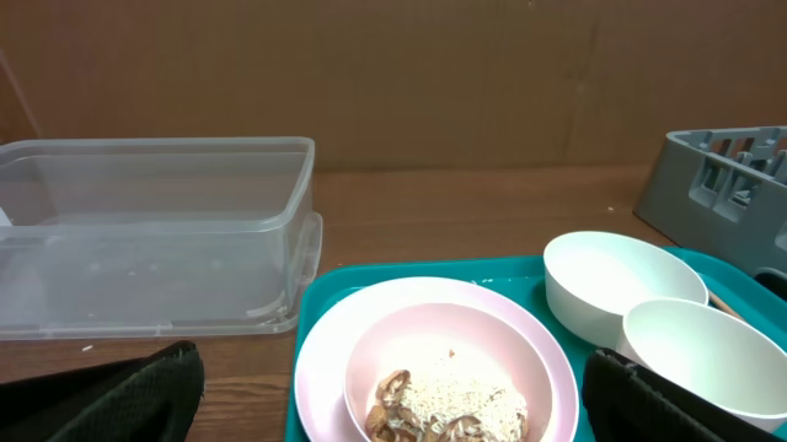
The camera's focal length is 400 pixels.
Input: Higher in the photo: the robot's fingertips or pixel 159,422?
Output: The robot's fingertips.
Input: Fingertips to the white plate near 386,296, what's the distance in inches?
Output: 9.7 inches.
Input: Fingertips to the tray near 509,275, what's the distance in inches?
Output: 12.5 inches.
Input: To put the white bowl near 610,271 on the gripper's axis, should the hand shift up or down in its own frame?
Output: Down.
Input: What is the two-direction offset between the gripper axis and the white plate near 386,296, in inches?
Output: 0.3 inches to the left; 5.3 inches down.
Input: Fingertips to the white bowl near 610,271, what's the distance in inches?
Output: 13.5 inches.
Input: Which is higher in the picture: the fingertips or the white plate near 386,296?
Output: The white plate near 386,296.
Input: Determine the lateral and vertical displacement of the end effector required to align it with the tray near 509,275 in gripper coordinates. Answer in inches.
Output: 4.4 inches to the right; 5.8 inches down.
